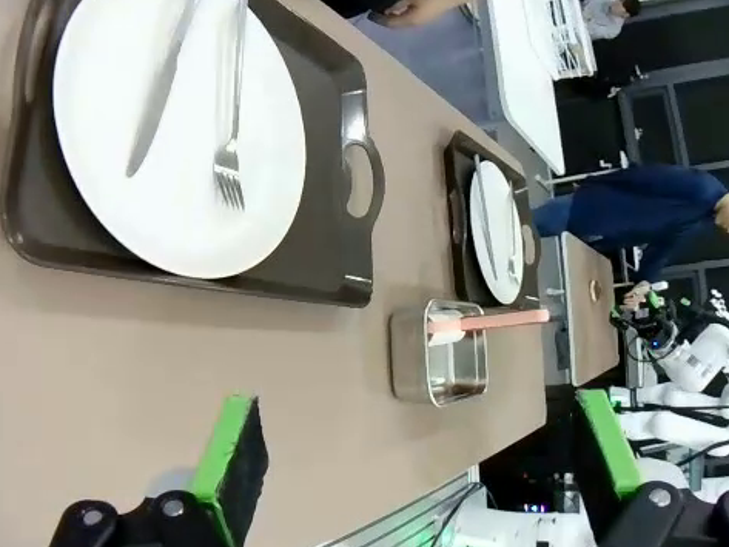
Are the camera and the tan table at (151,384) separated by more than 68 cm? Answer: Nope.
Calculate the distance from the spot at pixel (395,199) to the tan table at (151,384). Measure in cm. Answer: 41.9 cm.
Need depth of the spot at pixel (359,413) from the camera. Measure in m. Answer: 0.591 m.
